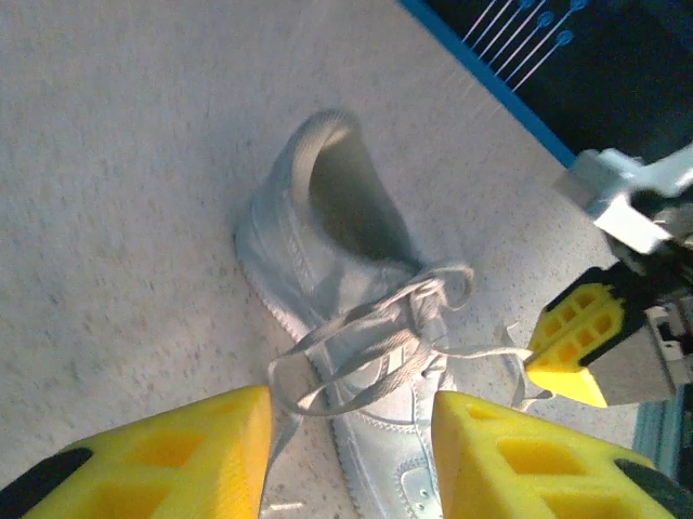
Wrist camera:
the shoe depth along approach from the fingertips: 5 inches
